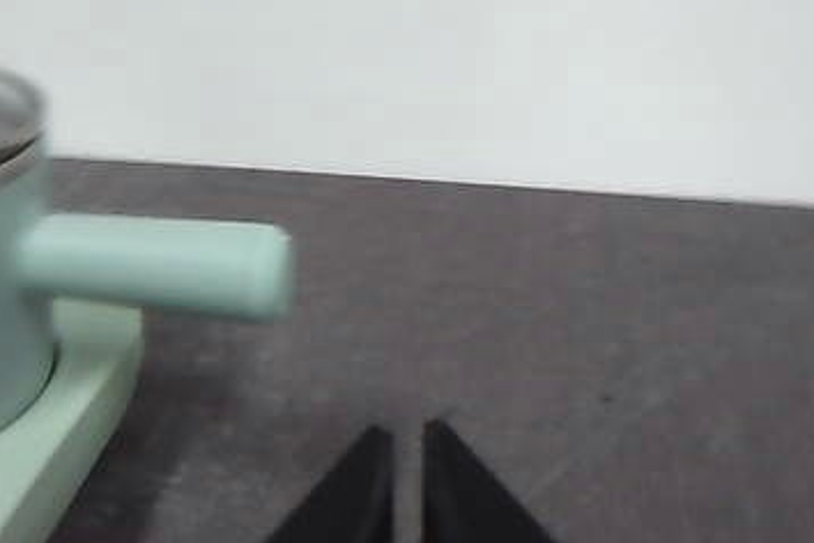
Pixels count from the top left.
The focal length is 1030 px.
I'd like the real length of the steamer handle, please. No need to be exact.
Approximately 8 cm.
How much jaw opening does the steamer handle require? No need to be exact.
The steamer handle: about 3 cm.
